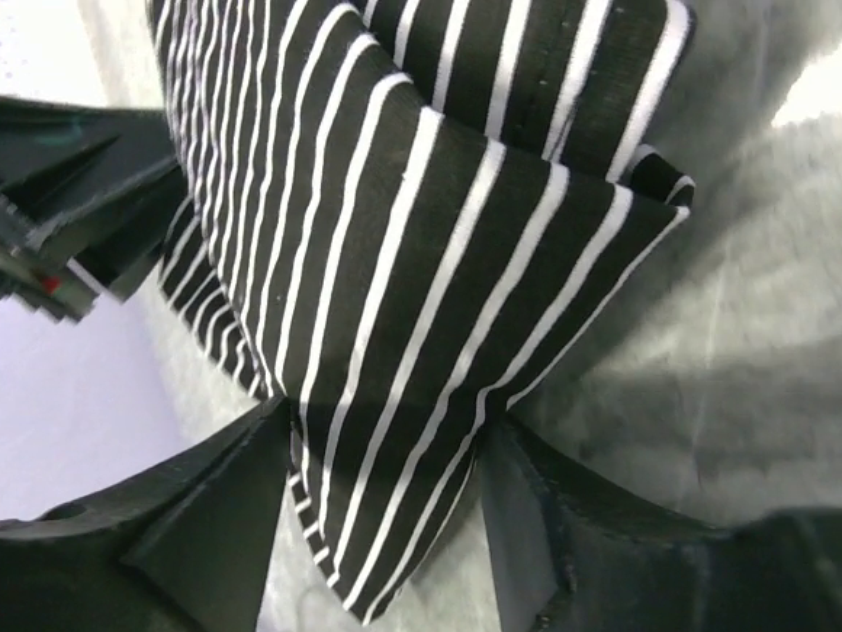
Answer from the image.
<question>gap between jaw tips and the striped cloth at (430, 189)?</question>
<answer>My estimate: 3.0 inches.</answer>
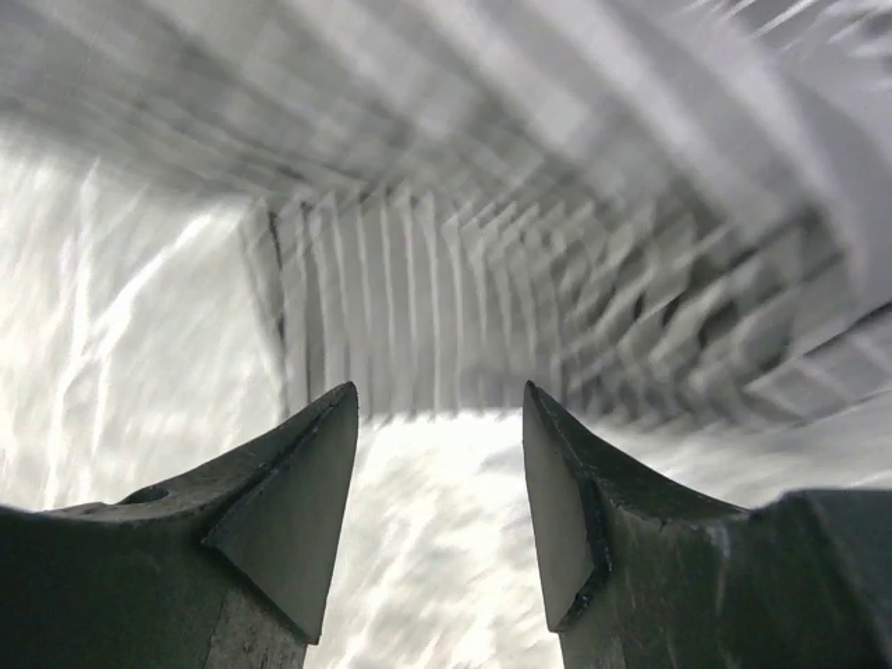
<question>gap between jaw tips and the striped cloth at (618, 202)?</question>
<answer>My estimate: 3.6 inches.</answer>
